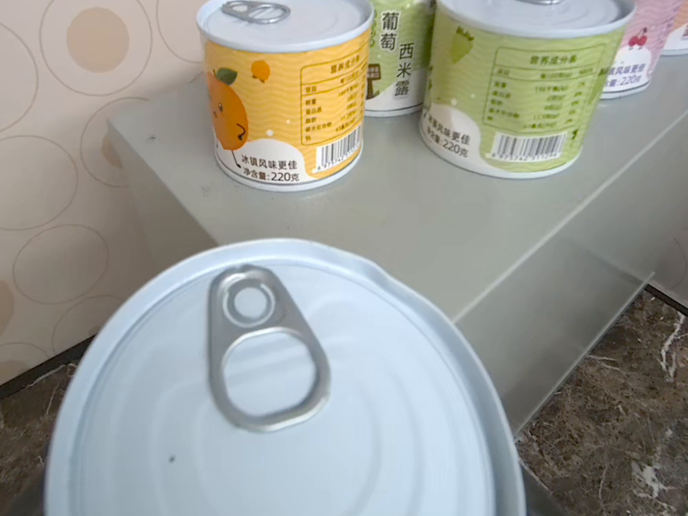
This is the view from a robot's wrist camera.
depth of the spot at (534,139)
In millimetres, please.
Answer: About 200 millimetres
Which of these two is further from the camera: the spot at (363,507), the spot at (555,167)?
Answer: The spot at (555,167)
Work out how far the spot at (390,56) is from the spot at (1,318). In millimetres, please.
Answer: About 519 millimetres
Depth check: which is nearer the camera, the spot at (390,56) or the spot at (1,318)?
Answer: The spot at (390,56)
Quick one: depth of the spot at (298,267)? In millimetres, please.
Answer: About 94 millimetres
At what distance from the camera does the spot at (680,503) appear? In millimetres, please.
Answer: About 486 millimetres
